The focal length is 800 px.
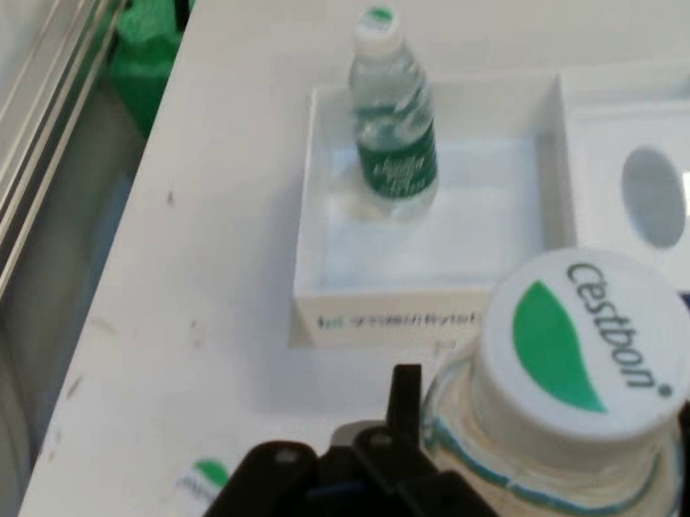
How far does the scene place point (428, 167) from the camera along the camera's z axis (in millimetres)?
610

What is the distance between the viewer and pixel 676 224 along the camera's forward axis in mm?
532

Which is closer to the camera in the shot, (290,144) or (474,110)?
(474,110)

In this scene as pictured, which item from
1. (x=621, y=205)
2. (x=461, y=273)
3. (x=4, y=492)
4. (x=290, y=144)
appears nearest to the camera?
(x=621, y=205)

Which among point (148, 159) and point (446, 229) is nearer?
point (446, 229)

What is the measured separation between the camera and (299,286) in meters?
0.549

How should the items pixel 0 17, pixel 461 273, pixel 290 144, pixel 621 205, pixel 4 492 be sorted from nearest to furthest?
1. pixel 621 205
2. pixel 461 273
3. pixel 290 144
4. pixel 0 17
5. pixel 4 492

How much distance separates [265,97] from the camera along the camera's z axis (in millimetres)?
762

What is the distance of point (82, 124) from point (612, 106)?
2.205 feet

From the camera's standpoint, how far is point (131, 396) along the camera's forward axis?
2.026 feet

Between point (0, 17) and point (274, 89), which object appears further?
point (0, 17)

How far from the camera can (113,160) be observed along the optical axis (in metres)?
1.118

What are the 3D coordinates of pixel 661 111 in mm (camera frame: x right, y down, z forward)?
(229, -106, 575)

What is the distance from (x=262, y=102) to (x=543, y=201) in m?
0.283

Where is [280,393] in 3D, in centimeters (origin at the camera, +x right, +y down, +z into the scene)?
(-4.8, 10.1, 59.7)

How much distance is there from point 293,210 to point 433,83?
0.523 ft

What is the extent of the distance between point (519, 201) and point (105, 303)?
349mm

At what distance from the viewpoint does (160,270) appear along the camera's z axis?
675 mm

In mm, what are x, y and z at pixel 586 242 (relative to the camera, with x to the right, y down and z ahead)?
(161, -11, 530)

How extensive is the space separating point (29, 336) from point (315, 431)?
52.1 cm

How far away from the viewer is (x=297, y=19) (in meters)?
0.811

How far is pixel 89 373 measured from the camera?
2.082 ft

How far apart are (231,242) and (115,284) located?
10.1 centimetres
